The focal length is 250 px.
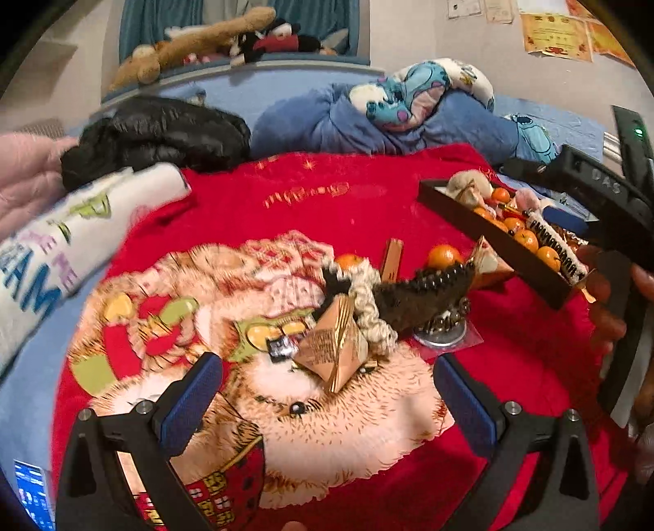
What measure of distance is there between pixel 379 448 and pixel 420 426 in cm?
2.9

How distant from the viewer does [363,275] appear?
166mm

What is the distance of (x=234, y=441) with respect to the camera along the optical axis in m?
0.115

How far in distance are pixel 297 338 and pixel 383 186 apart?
0.402m

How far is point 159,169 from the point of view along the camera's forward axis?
1.159 feet

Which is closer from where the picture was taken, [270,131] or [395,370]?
[395,370]

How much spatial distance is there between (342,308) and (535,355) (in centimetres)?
17.5

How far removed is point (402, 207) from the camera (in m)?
0.392

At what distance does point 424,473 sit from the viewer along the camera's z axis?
101 mm

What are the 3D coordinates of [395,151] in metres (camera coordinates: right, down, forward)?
(0.224, -0.427, 0.729)

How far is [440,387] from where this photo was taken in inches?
3.88

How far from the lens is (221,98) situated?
88.3 centimetres

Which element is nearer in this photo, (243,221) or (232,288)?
(232,288)

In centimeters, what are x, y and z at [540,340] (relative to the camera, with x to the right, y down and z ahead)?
(19.6, 5.5, 16.5)

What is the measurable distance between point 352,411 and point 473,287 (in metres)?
0.173

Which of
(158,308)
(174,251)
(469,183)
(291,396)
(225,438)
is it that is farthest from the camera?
(469,183)

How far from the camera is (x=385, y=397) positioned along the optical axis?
146 mm

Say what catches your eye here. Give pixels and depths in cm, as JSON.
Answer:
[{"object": "gold pyramid pkg", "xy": [335, 347], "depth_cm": 13.6}, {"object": "cream scrunchie", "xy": [374, 310], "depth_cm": 15.1}]
